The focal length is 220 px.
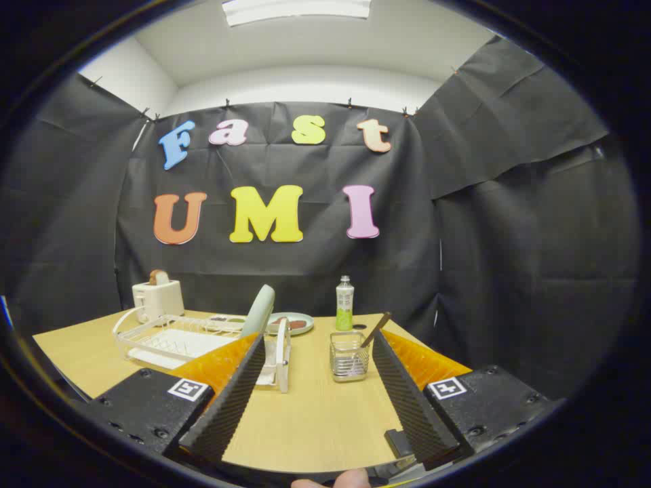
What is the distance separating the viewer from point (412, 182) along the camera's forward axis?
1.105 meters

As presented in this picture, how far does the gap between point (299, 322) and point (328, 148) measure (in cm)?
101.0

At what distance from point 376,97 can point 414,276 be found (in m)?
1.426

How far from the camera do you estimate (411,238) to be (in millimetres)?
1061

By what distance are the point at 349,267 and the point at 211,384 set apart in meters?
0.976

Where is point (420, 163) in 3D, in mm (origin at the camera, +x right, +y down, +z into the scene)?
(562, -552, 1126)

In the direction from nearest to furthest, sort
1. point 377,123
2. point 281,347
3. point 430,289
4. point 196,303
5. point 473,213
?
1. point 281,347
2. point 473,213
3. point 196,303
4. point 430,289
5. point 377,123

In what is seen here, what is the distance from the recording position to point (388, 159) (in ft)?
3.658

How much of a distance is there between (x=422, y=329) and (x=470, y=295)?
14.63 inches

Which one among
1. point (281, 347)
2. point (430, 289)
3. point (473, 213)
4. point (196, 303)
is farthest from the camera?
point (430, 289)

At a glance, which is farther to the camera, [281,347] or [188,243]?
[188,243]

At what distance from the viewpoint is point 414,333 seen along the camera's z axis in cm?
100.1

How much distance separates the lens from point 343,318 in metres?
0.697

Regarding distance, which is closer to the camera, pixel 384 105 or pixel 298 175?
pixel 298 175

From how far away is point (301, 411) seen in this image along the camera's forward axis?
239 mm

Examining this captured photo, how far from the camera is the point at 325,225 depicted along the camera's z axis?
1044 millimetres

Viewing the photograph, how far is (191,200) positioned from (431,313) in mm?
1434

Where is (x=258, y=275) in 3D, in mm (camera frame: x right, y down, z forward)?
(-311, 168, 980)

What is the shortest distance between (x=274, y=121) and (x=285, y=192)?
1.782 ft

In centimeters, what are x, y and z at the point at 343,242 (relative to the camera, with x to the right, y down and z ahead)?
(8.6, -0.6, 104.0)

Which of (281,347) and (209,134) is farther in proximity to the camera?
(209,134)

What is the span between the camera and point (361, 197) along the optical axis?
42.24 inches

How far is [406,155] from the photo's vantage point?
3.729ft
